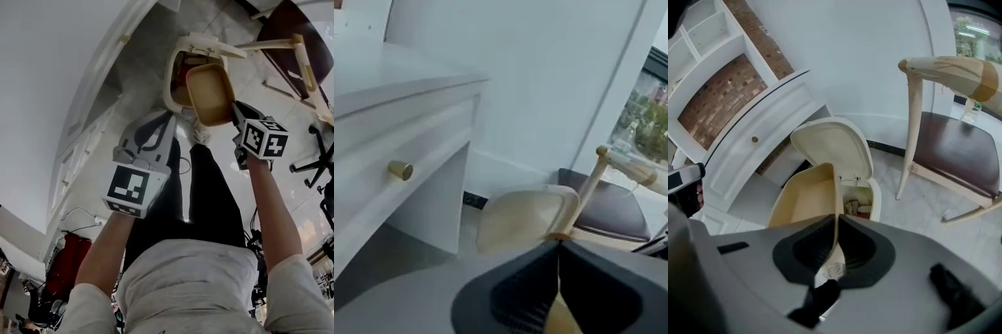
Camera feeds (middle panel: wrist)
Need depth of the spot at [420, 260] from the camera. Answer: 30.4 inches.
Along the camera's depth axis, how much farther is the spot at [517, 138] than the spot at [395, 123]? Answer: 25.4 inches.
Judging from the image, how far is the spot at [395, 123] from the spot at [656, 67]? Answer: 45.9 inches.
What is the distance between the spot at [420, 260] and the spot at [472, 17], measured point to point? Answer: 40.0 inches.
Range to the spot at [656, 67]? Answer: 27.2 inches.
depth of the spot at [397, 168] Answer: 8.3 inches.
